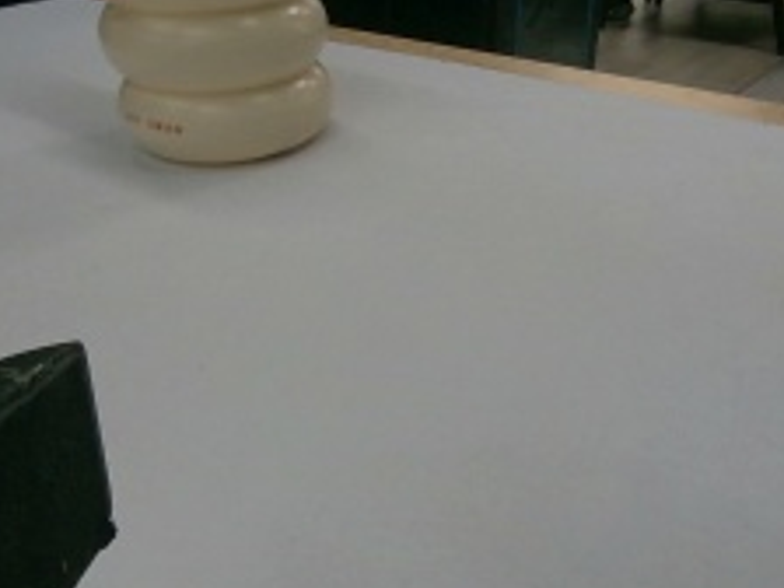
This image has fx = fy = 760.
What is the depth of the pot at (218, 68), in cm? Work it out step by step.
Actual size: about 9.2 cm
Edges: (110, 63), (320, 63)
Apparent size = 320 - 110 = 210 px
Depth = focal length * actual size / apparent size = 760 * 9.2 / 210 = 33.3 cm
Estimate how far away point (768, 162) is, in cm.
34.6
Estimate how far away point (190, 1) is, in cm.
30.7
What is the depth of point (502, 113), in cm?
40.7
